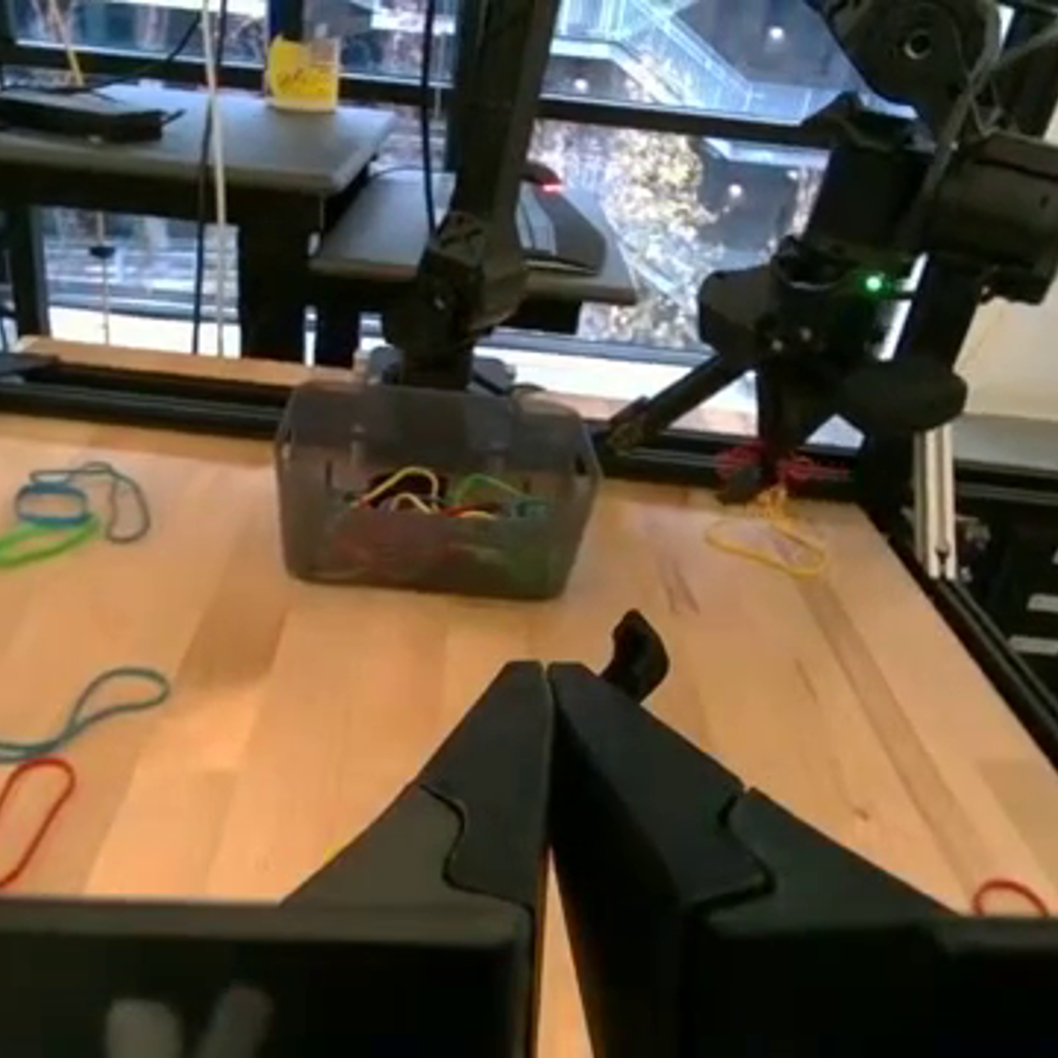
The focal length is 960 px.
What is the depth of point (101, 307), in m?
2.963
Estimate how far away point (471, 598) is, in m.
0.585
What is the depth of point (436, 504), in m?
0.640
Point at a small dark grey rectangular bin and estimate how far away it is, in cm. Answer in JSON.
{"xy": [492, 454], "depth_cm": 67.0}
